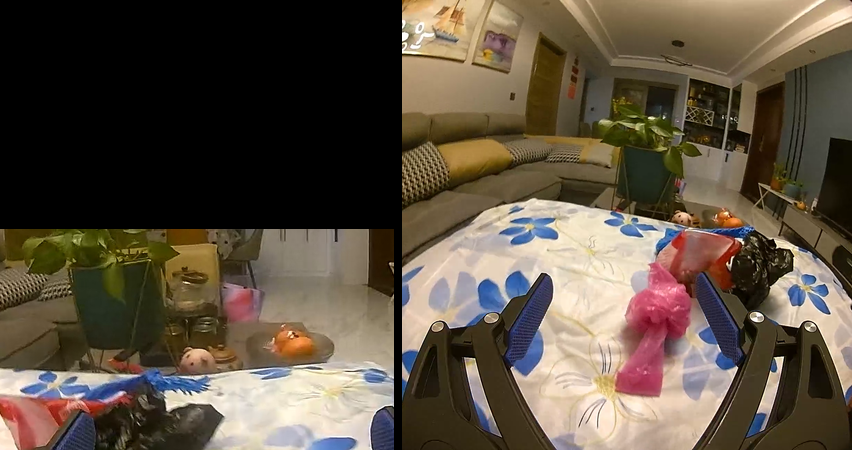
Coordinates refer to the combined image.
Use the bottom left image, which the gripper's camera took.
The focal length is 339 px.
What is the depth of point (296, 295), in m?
3.653
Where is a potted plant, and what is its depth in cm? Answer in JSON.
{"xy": [114, 292], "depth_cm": 47.5}
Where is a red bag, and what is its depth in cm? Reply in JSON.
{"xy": [43, 417], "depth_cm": 20.7}
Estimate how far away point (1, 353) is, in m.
1.082
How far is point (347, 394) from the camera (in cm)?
32.8
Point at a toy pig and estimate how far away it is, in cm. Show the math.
Position in the image: (198, 360)
Edge pixels: (181, 360), (215, 362)
Span in pixels = √((215 - 181)² + (362 - 360)²) = 34 px
Real span ≈ 7.1 cm
Distance = focal length · real span / span in pixels = 339 · 7.1 / 34 = 70.8 cm
